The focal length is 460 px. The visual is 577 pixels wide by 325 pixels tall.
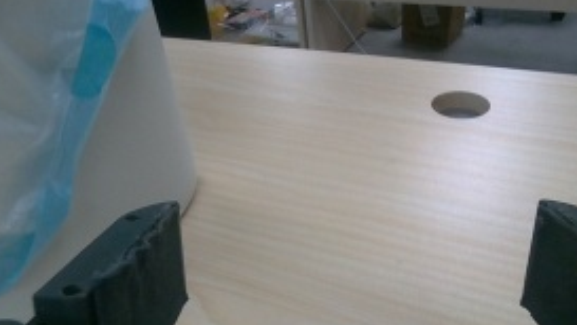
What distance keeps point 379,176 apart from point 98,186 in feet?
0.61

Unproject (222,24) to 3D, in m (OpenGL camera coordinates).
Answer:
(-0.325, 0.691, -2.371)

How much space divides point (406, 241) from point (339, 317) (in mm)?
68

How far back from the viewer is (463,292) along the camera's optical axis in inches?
9.54

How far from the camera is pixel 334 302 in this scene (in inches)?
9.75

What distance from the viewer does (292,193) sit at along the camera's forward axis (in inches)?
12.97

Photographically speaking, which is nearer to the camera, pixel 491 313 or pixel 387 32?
pixel 491 313

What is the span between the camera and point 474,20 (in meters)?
2.19

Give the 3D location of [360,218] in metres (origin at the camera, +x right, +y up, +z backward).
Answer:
(0.047, -0.037, -0.299)

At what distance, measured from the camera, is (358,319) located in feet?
0.78

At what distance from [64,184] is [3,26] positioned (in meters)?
0.07

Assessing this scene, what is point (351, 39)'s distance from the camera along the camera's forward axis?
205.9 cm

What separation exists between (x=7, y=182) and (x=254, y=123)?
23.6cm

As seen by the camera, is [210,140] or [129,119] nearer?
[129,119]

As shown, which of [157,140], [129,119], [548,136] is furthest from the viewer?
[548,136]

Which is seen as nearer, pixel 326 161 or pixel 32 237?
pixel 32 237

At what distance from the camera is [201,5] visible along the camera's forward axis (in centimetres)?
186.4

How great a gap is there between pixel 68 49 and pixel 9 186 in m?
0.06

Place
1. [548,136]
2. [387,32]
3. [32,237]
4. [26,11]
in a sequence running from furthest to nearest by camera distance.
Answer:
[387,32]
[548,136]
[32,237]
[26,11]

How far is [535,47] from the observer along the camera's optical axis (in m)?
1.90

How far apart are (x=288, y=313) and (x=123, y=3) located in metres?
0.18

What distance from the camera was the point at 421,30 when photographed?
79.53 inches

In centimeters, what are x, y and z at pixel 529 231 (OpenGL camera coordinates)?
(14.8, -4.2, -27.1)
